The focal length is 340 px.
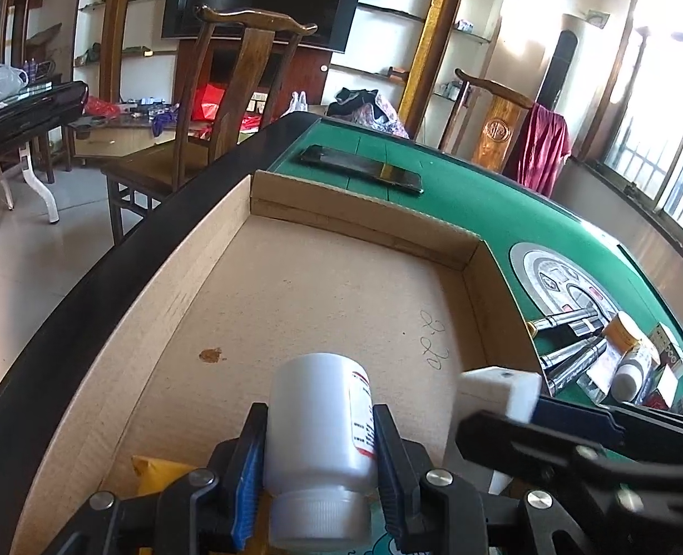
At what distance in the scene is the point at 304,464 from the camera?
3.10 inches

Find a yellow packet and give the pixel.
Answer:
(168, 481)

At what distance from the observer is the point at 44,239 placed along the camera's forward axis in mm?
1209

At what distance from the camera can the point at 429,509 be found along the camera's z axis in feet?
0.21

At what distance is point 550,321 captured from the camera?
25.8 cm

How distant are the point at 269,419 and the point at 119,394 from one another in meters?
0.07

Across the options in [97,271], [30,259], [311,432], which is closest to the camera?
[311,432]

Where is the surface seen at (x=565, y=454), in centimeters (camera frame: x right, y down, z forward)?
(6.8, 4.9, 7.6)

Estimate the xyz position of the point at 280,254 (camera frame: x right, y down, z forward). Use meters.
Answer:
(-0.043, -0.017, 0.237)

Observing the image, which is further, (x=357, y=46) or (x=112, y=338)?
(x=357, y=46)

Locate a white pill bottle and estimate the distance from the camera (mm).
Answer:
(318,425), 87 mm

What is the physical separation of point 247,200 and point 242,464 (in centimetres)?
22.0

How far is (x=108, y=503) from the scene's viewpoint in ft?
0.17

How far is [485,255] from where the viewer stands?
260 mm

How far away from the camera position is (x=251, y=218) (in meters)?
0.27

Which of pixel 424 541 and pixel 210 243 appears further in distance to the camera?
pixel 210 243

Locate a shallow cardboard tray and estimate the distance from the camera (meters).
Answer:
[212, 258], 0.207 meters

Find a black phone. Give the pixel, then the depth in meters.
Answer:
[361, 167], 0.424 meters

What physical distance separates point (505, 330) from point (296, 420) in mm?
166

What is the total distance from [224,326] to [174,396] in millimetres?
50

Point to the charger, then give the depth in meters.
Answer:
[498, 395], 0.102 meters

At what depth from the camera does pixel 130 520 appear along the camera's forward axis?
0.173ft
